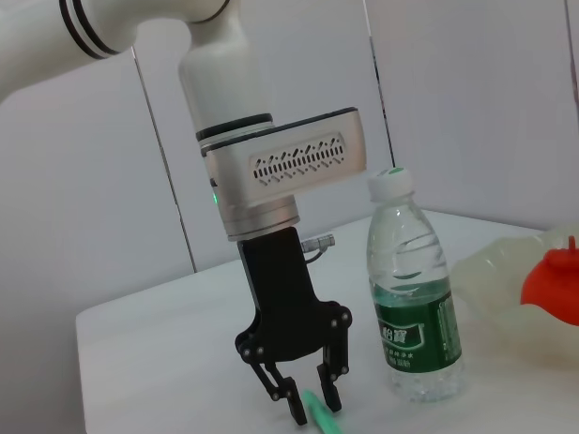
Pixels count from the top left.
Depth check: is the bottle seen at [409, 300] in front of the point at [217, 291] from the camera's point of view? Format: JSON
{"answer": true}
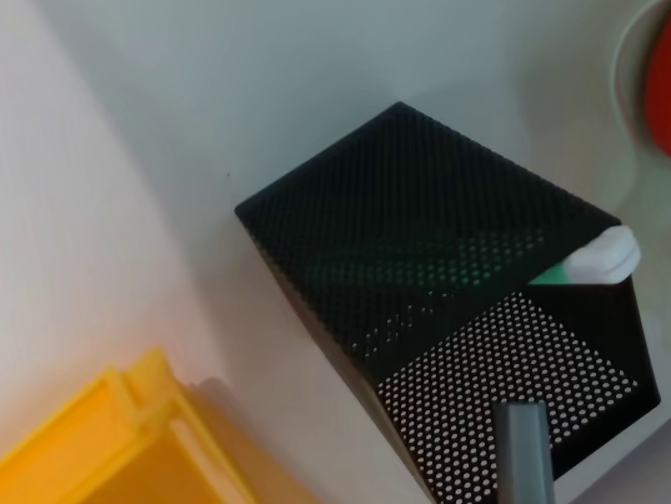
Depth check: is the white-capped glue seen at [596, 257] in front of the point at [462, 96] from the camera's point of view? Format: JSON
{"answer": true}
